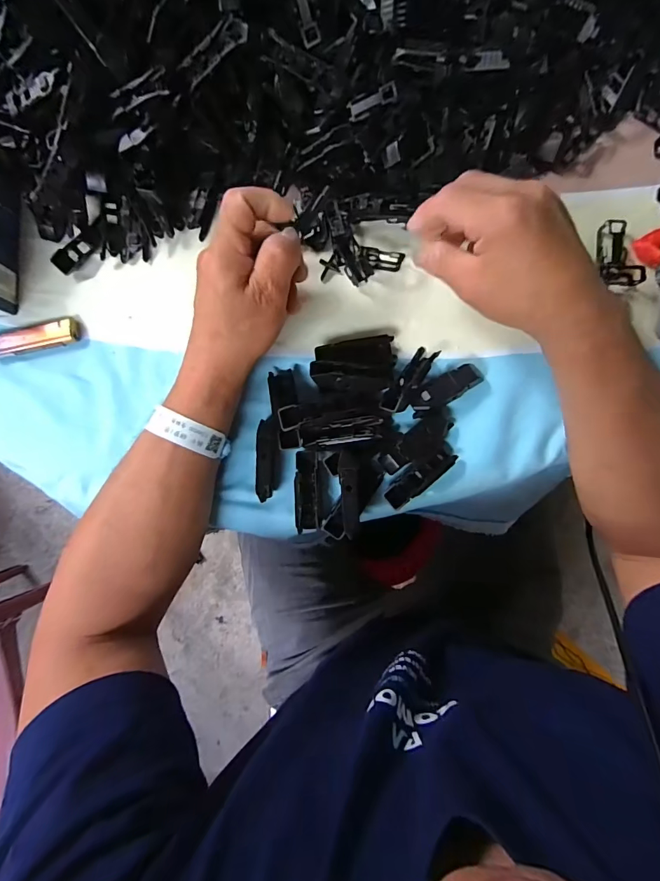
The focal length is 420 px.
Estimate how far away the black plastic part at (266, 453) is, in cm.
34.4
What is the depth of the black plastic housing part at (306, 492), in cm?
34.5
